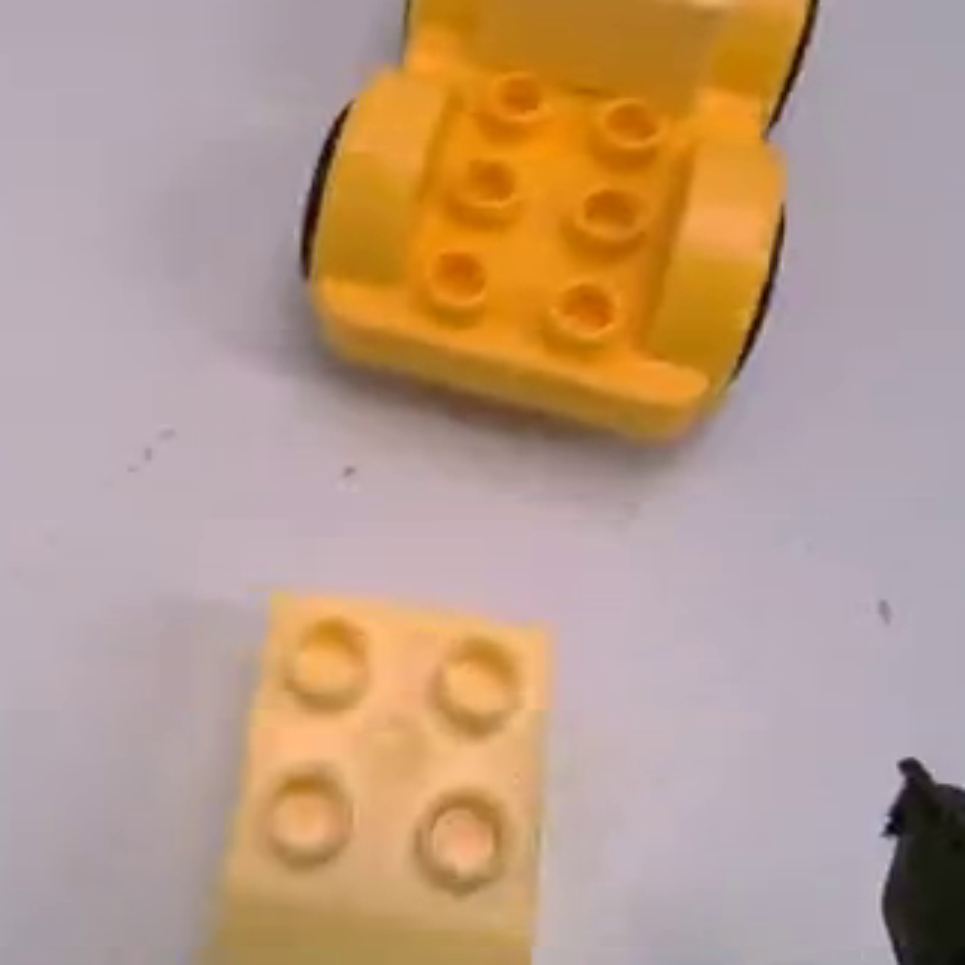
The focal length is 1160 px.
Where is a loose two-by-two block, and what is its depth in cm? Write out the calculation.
Position in the image: (384, 853)
Edges: (233, 824), (538, 873)
Apparent size = √((538 - 233)² + (873 - 824)²) = 309 px
Actual size ≈ 3.1 cm
Depth = focal length × actual size / apparent size = 1160 × 3.1 / 309 = 11.6 cm
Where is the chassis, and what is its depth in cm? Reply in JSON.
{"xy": [547, 218], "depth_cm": 15.4}
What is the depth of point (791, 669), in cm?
14.7
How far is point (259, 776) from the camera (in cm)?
12.1
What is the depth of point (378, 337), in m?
0.150
